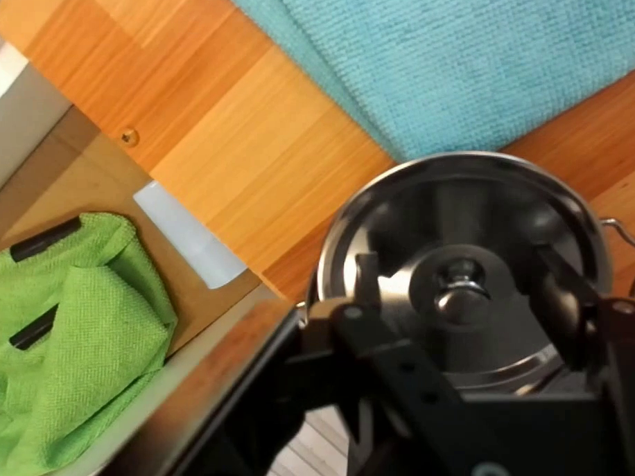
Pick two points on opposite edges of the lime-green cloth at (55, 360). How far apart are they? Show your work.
Real size ≈ 13.1 cm
Edge pixels: (5, 250), (92, 441)
Size in the image = √((92 - 5)² + (441 - 250)²) = 210 px
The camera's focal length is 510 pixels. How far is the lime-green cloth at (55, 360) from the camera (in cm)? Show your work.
Distance from the camera = focal length · real size / size in the image = 510 · 13.1 / 210 = 31.8 cm
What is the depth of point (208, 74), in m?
0.185
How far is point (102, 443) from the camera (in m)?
0.313
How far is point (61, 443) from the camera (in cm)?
31.6
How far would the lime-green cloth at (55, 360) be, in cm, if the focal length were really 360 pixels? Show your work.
Distance from the camera = focal length · real size / size in the image = 360 · 13.1 / 210 = 22.5 cm
